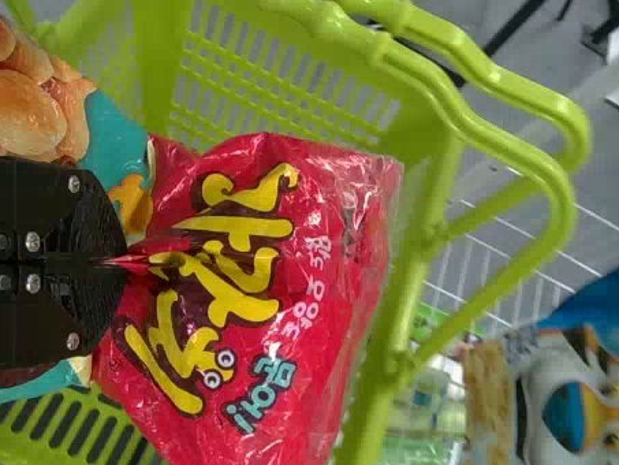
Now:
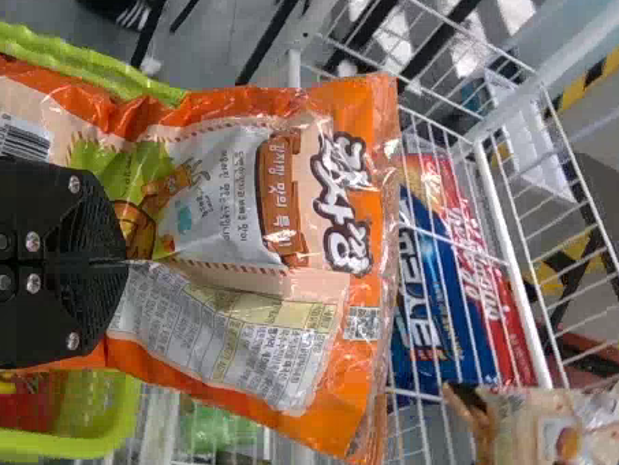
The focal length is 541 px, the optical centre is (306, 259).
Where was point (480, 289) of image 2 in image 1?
out of view
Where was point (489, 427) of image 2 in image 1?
out of view
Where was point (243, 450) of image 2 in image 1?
out of view
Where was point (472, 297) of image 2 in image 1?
out of view
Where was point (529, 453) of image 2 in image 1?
out of view
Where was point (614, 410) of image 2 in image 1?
out of view
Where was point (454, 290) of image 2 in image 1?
out of view
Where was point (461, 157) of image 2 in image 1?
out of view
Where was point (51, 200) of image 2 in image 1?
on the gripper
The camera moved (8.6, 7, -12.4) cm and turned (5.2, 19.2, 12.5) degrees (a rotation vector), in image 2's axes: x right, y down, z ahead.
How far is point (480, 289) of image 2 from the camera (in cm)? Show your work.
In image 1: out of view, so can't triangulate
Depth by eye ≈ 53.1 cm
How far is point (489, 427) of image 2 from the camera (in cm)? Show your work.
In image 1: out of view, so can't triangulate
Depth by eye ≈ 37.3 cm
